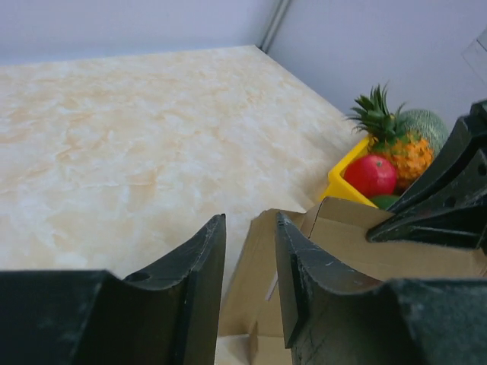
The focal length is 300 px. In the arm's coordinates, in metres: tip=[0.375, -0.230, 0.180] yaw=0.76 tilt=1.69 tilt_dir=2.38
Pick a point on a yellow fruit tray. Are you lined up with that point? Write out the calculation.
Yellow fruit tray: at (338, 188)
Where the gripper would land if it went straight down: (178, 336)
Offset right in the image ≈ 0.173 m
Offset up in the image ≈ 0.198 m
Image right, in the arm's axes = (cos(yaw), sin(yaw)) = (cos(0.76), sin(0.76)) = (0.725, 0.689)
Image up, in the arm's axes = (-sin(yaw), cos(yaw)) = (-0.689, 0.725)
Move = offset right · image right + offset up · image up = 0.173 · (0.725, 0.689) + 0.198 · (-0.689, 0.725) = (-0.011, 0.263) m
Goal = tip + move = (0.375, -0.230) + (-0.011, 0.263) = (0.364, 0.033) m
Length of the move = √((-0.011)² + 0.263²) = 0.263 m
Lined up (within 0.02 m)? 0.263 ≥ 0.02, so no
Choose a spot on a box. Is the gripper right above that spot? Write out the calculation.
Box: at (337, 223)
Where the gripper would land if it went straight down: (178, 336)
Offset right in the image ≈ 0.094 m
Offset up in the image ≈ 0.061 m
Image right, in the arm's axes = (cos(yaw), sin(yaw)) = (cos(0.76), sin(0.76)) = (0.725, 0.689)
Image up, in the arm's axes = (-sin(yaw), cos(yaw)) = (-0.689, 0.725)
Move = offset right · image right + offset up · image up = 0.094 · (0.725, 0.689) + 0.061 · (-0.689, 0.725) = (0.026, 0.109) m
Goal = tip + move = (0.375, -0.230) + (0.026, 0.109) = (0.401, -0.121) m
Length of the move = √(0.026² + 0.109²) = 0.112 m
Lined up (within 0.02 m)? 0.112 ≥ 0.02, so no
